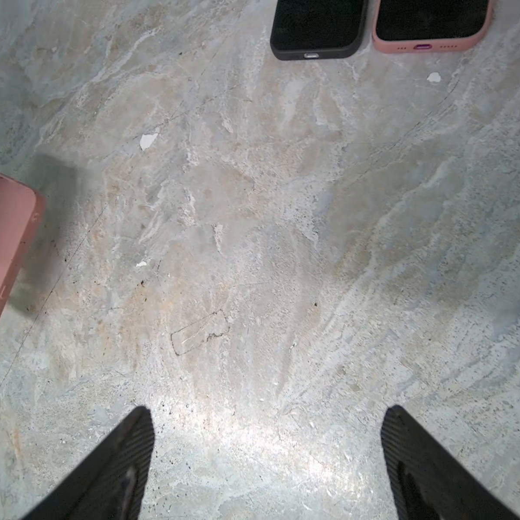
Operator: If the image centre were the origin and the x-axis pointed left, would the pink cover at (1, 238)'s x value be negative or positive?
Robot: positive
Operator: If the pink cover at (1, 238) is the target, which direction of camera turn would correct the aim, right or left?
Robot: left
